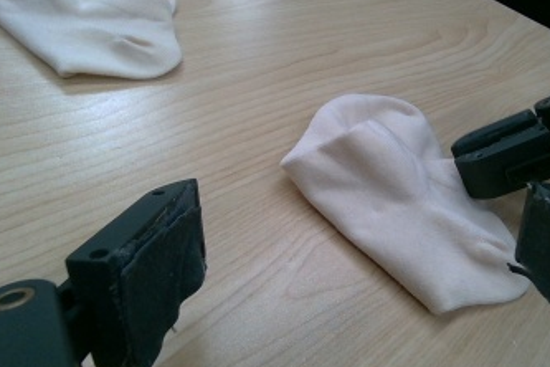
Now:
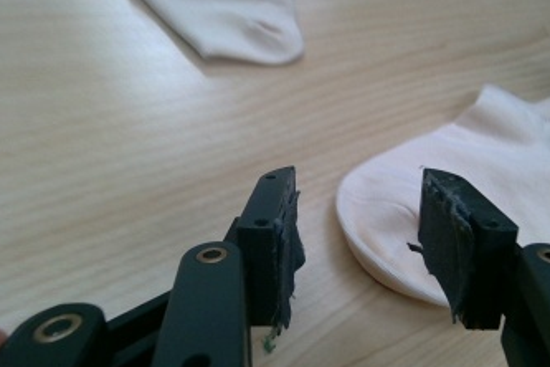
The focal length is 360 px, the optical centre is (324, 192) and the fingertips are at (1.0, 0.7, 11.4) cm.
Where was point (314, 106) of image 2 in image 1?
[188, 116]
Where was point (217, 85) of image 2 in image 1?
[77, 101]
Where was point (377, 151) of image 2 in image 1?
[257, 154]
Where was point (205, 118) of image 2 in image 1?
[58, 136]
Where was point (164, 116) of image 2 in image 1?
[8, 137]
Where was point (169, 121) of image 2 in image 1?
[13, 142]
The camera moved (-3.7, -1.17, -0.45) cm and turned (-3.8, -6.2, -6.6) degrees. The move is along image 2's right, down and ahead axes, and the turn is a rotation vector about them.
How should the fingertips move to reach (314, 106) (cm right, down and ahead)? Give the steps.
Same point in image 1: (188, 116)
Lens distortion: small
With the camera's turn undone = (188, 116) rotated by (3.8, 6.2, 6.6) degrees = (240, 81)
Disparity in x = 240 - 314 = -74 px
Pixels from centre = 240 - 324 = -84 px
Depth = (focal length * move right - pixels from centre * move ahead) / disparity = (360 * (-3.7) - (-84) * (-0.45)) / (-74) = (-1332 - 37.8) / (-74) = -1369.8 / (-74) = 18.5 cm
Right of the camera = (x - centre x) * depth / focal length = (314 - 324) * 18.5 / 360 = -0.5 cm
Down from the camera = (y - centre y) * depth / focal length = (106 - 192) * 18.5 / 360 = -4.4 cm
From the fingertips = (right, down, depth) - fingertips = (-0.5, -4.4, 18.5) - (1.0, 0.7, 11.4) = (-1.5, -5.1, 7.1) cm
Between the fingers? no
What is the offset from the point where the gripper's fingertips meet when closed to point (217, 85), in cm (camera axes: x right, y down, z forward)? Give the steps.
Same point in image 1: (77, 101)
Lens distortion: small
With the camera's turn undone = (77, 101) rotated by (3.8, 6.2, 6.6) degrees = (139, 57)
Disparity in x = 139 - 217 = -78 px
Pixels from centre = 139 - 324 = -185 px
Depth = (focal length * move right - pixels from centre * move ahead) / disparity = (360 * (-3.7) - (-185) * (-0.45)) / (-78) = (-1332 - 83.25) / (-78) = -1415.25 / (-78) = 18.1 cm
Right of the camera = (x - centre x) * depth / focal length = (217 - 324) * 18.1 / 360 = -5.4 cm
Down from the camera = (y - centre y) * depth / focal length = (85 - 192) * 18.1 / 360 = -5.4 cm
From the fingertips = (right, down, depth) - fingertips = (-5.4, -5.4, 18.1) - (1.0, 0.7, 11.4) = (-6.4, -6.1, 6.7) cm
Between the fingers? no
